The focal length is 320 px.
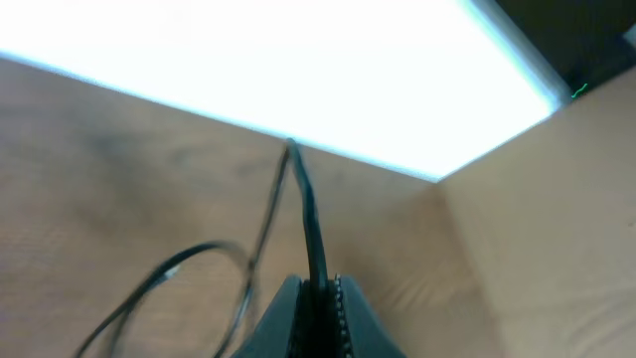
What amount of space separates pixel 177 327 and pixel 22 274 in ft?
0.51

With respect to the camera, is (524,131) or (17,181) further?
(524,131)

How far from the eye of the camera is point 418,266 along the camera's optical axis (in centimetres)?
73.3

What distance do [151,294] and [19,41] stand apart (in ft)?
1.10

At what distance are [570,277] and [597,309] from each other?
74 millimetres

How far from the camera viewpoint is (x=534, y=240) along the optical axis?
800 millimetres

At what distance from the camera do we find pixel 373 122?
670 millimetres

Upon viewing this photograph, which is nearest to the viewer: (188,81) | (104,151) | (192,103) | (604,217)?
(104,151)

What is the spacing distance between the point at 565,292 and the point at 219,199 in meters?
0.80

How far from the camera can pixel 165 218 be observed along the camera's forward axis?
415mm

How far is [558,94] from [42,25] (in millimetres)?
938

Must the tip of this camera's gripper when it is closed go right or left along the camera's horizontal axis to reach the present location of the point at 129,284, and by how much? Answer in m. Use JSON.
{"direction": "left", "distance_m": 0.211}

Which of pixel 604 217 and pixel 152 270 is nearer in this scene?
pixel 152 270

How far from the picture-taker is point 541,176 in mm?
801

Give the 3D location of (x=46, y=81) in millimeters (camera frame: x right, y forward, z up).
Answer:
(-343, 399, 123)

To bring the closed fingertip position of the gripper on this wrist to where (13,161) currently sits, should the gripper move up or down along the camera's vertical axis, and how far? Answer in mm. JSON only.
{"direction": "up", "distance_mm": 53}

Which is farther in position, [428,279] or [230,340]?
[428,279]

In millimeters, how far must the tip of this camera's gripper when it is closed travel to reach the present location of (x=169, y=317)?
343

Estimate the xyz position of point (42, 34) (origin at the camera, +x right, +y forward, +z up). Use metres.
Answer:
(-0.325, 0.374, 0.170)

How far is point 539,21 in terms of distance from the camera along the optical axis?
526mm

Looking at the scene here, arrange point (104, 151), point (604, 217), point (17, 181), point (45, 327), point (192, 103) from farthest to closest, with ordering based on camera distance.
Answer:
point (604, 217) → point (192, 103) → point (104, 151) → point (17, 181) → point (45, 327)

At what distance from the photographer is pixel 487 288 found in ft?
2.83

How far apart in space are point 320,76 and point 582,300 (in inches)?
29.80

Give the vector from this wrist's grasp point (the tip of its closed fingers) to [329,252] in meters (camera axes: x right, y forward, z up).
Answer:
(0.017, 0.480, -0.095)

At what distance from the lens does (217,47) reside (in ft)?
1.43

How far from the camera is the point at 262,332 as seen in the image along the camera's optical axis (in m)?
0.06

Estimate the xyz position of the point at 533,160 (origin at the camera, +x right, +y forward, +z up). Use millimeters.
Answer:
(544, 820, 48)
